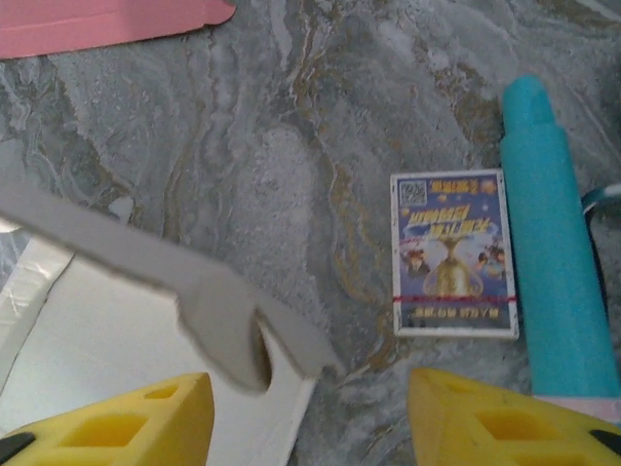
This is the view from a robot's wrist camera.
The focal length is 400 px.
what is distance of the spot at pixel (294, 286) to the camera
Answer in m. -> 0.240 metres.
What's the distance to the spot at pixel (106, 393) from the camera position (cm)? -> 24.7 centimetres.
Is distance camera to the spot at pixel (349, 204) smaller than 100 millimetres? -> No.
